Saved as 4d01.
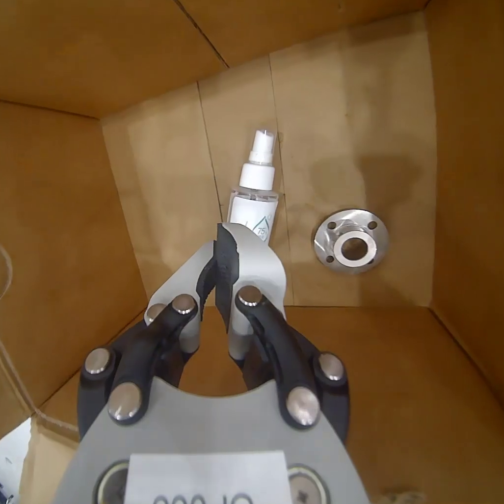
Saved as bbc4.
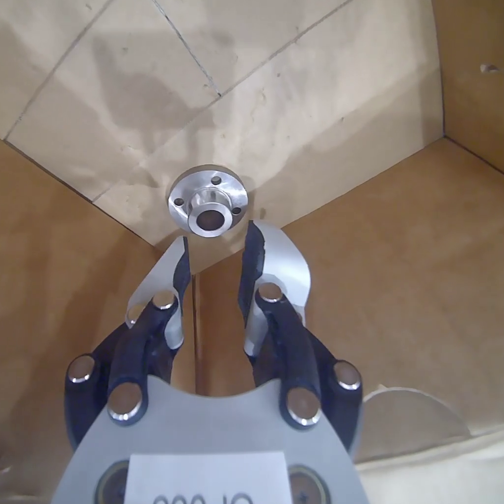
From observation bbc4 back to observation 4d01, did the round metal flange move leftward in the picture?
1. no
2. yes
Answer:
1
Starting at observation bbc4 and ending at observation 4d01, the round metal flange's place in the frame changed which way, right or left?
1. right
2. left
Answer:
1
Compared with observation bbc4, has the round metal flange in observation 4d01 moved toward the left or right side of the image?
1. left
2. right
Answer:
2
